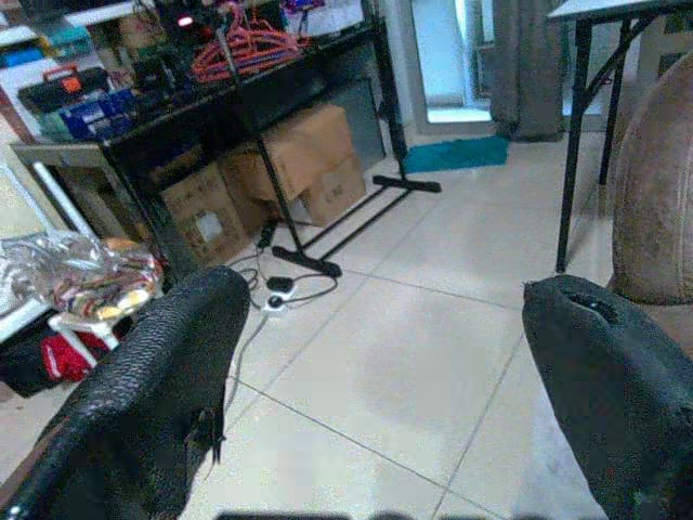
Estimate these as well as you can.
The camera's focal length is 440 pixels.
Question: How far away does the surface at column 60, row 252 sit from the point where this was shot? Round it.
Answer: 115 cm

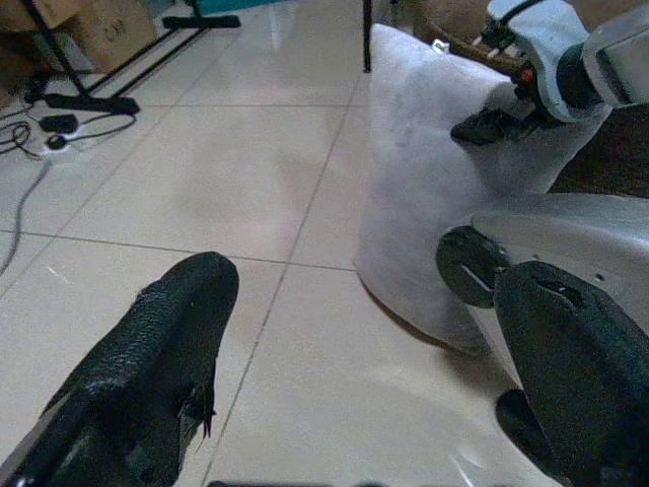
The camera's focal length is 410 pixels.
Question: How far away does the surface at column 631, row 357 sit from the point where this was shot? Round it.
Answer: 6 cm

